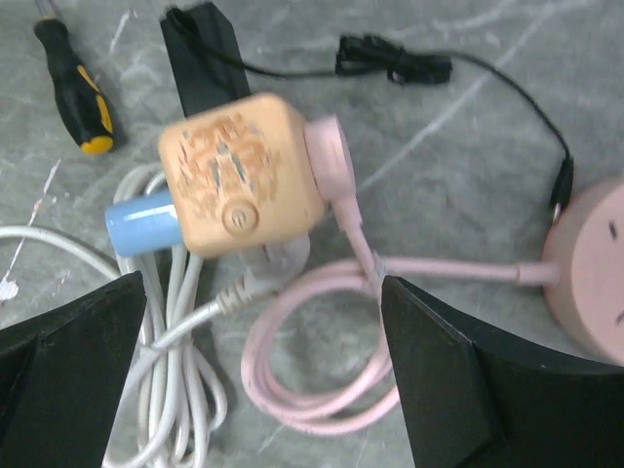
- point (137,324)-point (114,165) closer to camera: point (137,324)
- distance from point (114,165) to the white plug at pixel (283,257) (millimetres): 126
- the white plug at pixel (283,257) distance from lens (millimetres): 202
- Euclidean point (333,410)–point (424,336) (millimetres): 132
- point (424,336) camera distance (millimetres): 110
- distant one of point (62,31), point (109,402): point (62,31)
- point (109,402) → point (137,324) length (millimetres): 33
